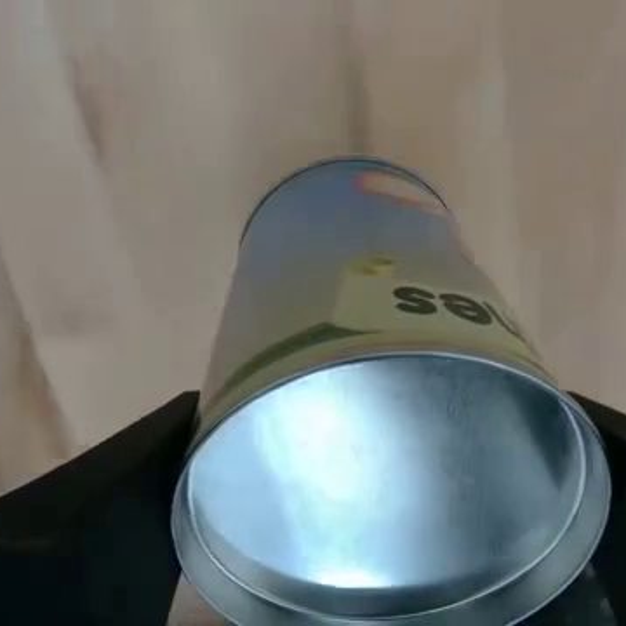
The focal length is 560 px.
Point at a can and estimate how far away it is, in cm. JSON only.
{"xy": [379, 400], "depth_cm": 9.2}
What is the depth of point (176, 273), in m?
0.20
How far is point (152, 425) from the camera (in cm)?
8.8
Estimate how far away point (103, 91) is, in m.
0.18
